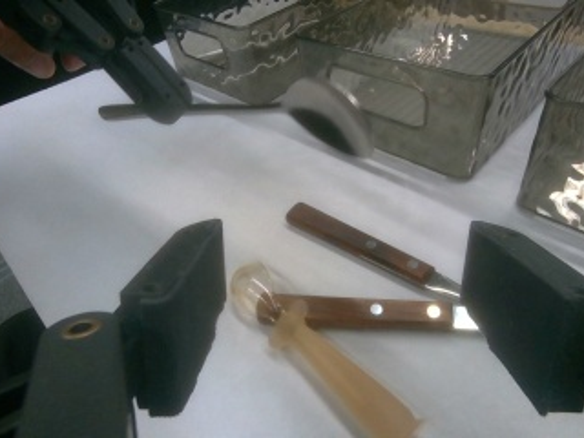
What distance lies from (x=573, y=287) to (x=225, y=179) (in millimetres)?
268

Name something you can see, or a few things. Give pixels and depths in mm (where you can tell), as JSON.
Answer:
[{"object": "translucent plastic spoon", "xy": [323, 356], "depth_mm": 180}, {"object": "metal spoon", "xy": [329, 115]}]

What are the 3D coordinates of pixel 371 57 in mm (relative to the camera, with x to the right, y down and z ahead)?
(52, -105, 256)

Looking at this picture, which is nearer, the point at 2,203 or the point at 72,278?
the point at 72,278

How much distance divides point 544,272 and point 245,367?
0.156 m

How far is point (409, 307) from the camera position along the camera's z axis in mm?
193

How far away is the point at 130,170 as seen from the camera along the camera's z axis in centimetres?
33.9

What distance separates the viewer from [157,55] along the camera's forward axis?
0.681 ft

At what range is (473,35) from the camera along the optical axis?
0.432 meters

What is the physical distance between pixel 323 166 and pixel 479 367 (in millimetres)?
177

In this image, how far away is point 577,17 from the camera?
292 mm

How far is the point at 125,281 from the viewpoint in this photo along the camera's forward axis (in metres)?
0.249

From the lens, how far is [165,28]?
16.61 inches

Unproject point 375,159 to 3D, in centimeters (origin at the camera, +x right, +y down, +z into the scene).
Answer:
(6.3, -4.5, 30.0)

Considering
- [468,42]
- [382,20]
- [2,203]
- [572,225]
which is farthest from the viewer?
[468,42]

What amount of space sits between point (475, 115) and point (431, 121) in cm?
2.8

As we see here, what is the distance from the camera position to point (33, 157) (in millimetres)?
376

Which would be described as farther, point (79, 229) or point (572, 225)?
point (79, 229)
